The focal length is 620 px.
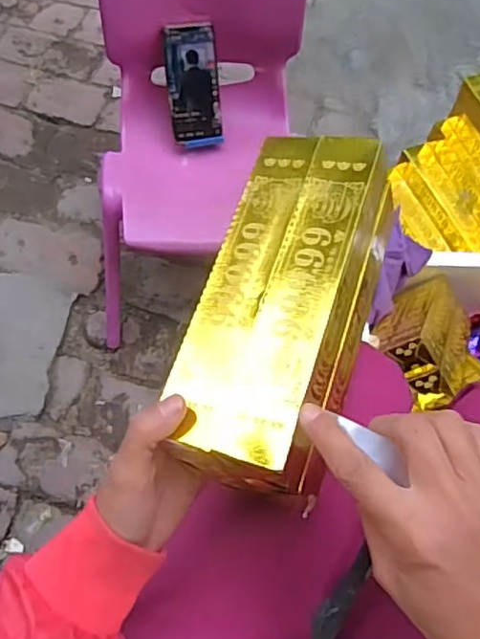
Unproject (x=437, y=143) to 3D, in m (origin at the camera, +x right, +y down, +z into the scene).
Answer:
(0.314, -0.281, 1.001)

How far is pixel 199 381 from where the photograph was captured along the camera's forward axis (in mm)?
368

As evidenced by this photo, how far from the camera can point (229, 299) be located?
389mm

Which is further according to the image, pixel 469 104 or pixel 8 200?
pixel 8 200

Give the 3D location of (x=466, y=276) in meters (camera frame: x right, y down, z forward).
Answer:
(0.330, -0.063, 0.927)

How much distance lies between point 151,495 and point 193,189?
0.575 meters

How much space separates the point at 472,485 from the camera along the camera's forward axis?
310 millimetres

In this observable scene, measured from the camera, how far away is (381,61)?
1.283 meters

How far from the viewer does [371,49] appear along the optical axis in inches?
51.14

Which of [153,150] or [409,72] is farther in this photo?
[409,72]

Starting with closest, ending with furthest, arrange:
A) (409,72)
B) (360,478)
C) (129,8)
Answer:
(360,478)
(129,8)
(409,72)

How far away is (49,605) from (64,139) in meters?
1.006

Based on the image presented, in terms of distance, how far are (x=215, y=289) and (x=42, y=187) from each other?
2.847ft

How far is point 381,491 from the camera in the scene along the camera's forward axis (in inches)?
12.09

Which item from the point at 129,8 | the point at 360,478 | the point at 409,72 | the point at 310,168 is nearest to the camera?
the point at 360,478

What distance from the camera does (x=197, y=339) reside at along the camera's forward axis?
38.2cm

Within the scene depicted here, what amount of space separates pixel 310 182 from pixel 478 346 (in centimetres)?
59.3

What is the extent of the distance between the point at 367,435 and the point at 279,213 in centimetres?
15.8

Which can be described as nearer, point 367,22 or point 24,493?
point 24,493

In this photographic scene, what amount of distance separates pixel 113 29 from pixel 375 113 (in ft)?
1.975

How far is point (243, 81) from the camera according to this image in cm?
90.5

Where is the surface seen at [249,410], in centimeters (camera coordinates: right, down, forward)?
(0.5, 5.2, 35.2)

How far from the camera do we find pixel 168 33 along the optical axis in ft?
2.690
